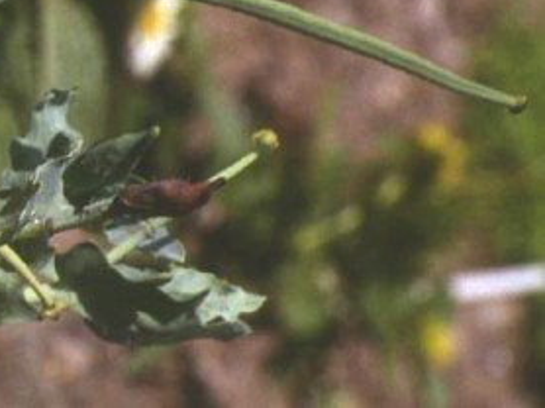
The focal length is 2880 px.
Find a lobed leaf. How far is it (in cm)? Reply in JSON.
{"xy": [151, 301], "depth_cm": 65.0}
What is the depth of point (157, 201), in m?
0.633
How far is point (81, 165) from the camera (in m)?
0.644
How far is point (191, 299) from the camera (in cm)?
64.9
